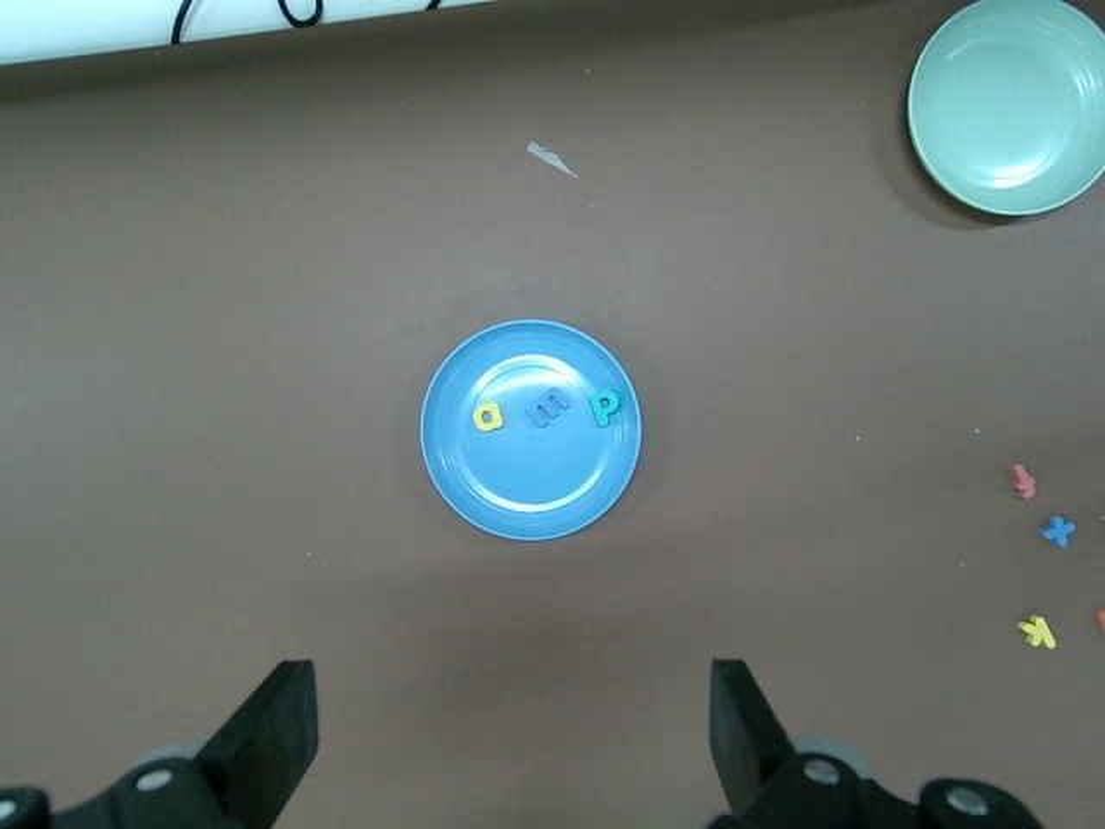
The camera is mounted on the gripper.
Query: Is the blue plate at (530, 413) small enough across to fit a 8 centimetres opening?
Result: no
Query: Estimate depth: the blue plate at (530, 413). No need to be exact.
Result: 61 centimetres.
